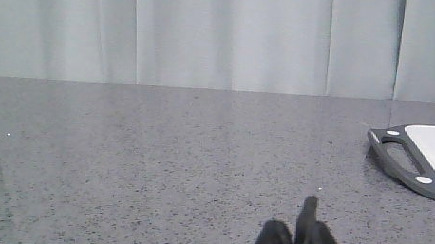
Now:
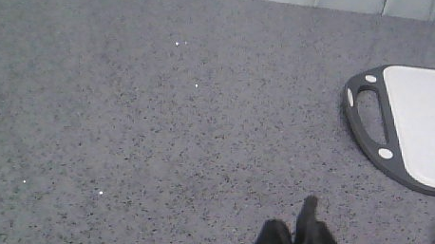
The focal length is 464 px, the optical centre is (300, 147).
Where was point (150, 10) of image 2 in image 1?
[167, 100]
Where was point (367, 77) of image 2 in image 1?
[388, 131]
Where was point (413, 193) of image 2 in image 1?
out of view
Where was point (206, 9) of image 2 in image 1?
[221, 98]
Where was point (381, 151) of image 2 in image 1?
[418, 178]
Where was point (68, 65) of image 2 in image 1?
[82, 131]
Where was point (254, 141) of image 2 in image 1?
[277, 177]
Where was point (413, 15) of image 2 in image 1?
[423, 98]
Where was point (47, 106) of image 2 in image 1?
[55, 157]
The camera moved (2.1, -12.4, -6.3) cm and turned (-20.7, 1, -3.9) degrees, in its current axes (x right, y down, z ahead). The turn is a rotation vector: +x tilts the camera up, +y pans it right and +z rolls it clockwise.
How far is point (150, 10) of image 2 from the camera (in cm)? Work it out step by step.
Same point in image 1: (167, 100)
Lens distortion: small
Corrected for the turn = (167, 100) rotated by (20.7, -1, 3.9) degrees = (152, -96)
Shift in y = -96 - 10 = -106 px
Pixels from centre = -96 - 147 = -243 px
Depth = (focal length * move down - pixels from centre * move ahead) / shift = (464 * (-12.4) - (-243) * (-6.3)) / (-106) = (-5753.6 - 1530.9) / (-106) = -7284.5 / (-106) = 68.7 cm
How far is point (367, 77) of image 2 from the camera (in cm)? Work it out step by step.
Same point in image 1: (388, 131)
Lens distortion: small
Corrected for the turn = (388, 131) rotated by (20.7, -1, 3.9) degrees = (393, -40)
Shift in y = -40 - 77 = -117 px
Pixels from centre = -40 - 147 = -187 px
Depth = (focal length * move down - pixels from centre * move ahead) / shift = (464 * (-12.4) - (-187) * (-6.3)) / (-117) = (-5753.6 - 1178.1) / (-117) = -6931.7 / (-117) = 59.2 cm
